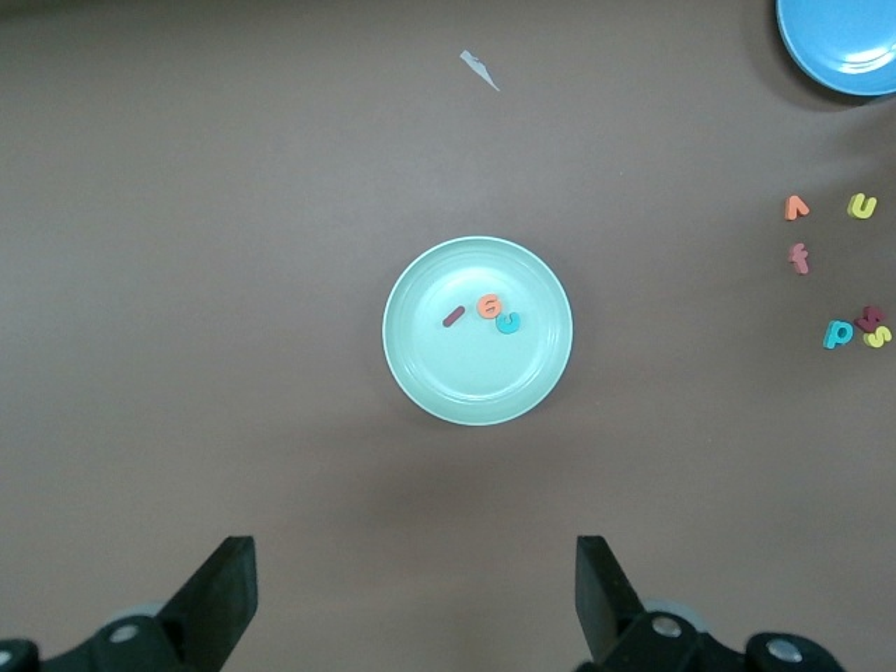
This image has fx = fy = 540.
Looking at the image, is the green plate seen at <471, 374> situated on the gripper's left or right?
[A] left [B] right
B

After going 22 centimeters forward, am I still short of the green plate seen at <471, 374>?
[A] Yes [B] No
A

